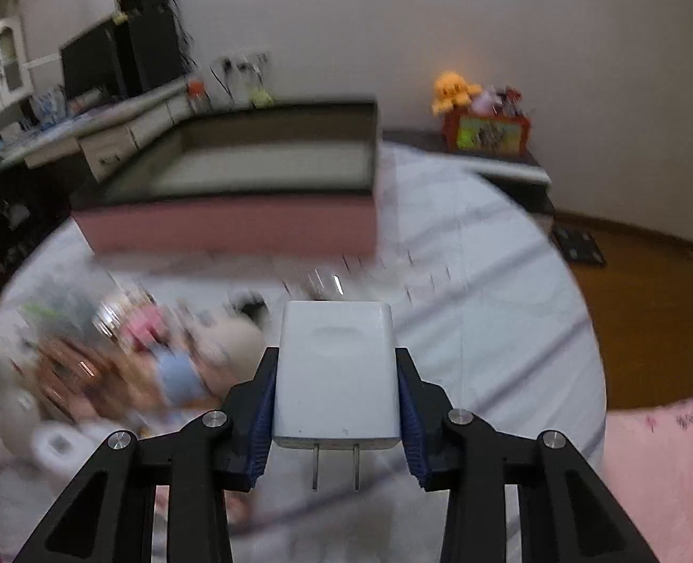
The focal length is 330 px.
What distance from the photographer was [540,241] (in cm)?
23.1

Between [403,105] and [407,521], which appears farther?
[403,105]

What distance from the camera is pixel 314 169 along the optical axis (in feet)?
1.053

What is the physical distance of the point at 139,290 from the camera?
0.598 ft

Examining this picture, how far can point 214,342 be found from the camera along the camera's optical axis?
5.59 inches

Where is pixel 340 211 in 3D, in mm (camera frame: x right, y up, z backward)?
(-3, 43, -199)

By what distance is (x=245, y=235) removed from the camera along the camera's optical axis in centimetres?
21.9

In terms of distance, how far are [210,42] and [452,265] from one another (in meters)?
1.459

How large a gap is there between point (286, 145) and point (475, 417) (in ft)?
1.245

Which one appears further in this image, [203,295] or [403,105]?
[403,105]

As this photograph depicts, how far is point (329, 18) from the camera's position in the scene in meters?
0.956

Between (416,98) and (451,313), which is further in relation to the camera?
(416,98)

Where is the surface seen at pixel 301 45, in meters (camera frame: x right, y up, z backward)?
(-0.172, 0.940, -1.049)

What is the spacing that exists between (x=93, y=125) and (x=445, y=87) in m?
1.281

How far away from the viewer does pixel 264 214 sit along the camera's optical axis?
0.675 ft

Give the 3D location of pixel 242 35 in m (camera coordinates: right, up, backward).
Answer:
(-0.420, 1.020, -1.018)

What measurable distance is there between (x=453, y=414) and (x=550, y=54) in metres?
1.489

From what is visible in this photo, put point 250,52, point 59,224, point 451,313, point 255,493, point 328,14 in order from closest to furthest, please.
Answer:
point 255,493 → point 451,313 → point 328,14 → point 250,52 → point 59,224

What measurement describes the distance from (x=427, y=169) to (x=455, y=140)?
0.914 meters

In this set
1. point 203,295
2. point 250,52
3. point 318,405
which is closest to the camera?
point 318,405

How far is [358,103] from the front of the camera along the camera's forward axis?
1.144 feet

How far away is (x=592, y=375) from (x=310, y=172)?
0.296 m

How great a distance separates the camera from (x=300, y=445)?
9.0cm
